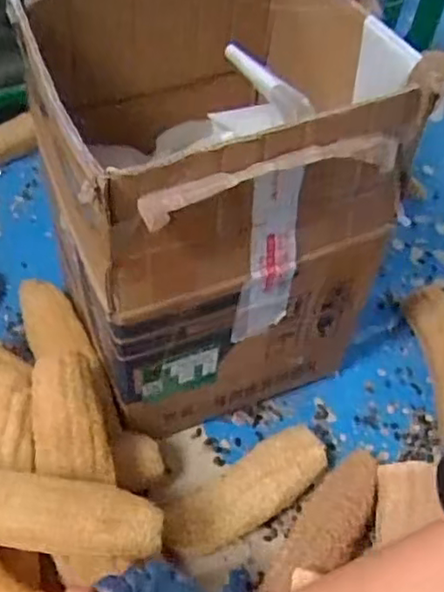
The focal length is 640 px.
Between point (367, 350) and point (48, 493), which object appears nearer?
point (48, 493)

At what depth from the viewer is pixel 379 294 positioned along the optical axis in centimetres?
97.0

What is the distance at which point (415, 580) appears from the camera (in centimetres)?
39.8

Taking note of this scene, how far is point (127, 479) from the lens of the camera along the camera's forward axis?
0.717 m

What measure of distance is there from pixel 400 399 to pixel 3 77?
818 mm

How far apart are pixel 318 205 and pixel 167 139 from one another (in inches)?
11.05

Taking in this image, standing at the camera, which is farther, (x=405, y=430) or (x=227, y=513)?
(x=405, y=430)

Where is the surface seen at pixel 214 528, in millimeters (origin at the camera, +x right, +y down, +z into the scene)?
(-10, 255, 701)

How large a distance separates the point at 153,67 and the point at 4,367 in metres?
0.415

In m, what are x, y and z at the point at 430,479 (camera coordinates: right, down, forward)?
(0.224, 0.200, 0.720)

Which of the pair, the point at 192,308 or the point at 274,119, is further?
the point at 274,119

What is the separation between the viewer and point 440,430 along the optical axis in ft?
2.667

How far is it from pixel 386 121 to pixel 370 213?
100 millimetres

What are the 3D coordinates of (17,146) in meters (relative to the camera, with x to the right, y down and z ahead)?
(-0.347, -0.251, 1.065)

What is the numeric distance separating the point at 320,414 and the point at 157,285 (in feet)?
1.222

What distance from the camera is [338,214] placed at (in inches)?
23.80

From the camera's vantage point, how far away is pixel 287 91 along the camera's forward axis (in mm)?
634

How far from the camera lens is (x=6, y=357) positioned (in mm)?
744

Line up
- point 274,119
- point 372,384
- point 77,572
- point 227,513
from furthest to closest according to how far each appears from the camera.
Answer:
point 372,384 > point 274,119 > point 227,513 > point 77,572

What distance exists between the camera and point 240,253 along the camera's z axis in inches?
22.99

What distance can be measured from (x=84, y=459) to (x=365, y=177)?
37.8 centimetres

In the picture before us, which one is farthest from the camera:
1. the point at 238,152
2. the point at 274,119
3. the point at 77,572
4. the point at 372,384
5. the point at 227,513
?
the point at 372,384

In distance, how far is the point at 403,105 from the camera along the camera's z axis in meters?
0.545
